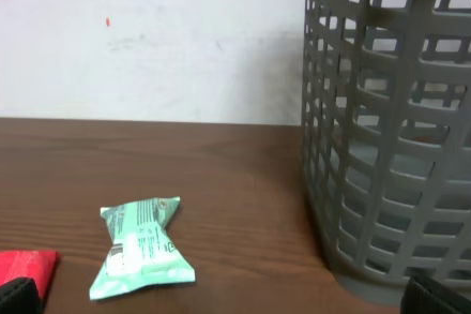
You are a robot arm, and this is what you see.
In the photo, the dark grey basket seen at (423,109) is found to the right of the gripper.
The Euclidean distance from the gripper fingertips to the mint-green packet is 21.1 centimetres.
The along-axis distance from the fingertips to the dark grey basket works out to 11.5 centimetres.
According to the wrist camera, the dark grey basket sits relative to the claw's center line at 2.1 centimetres up.
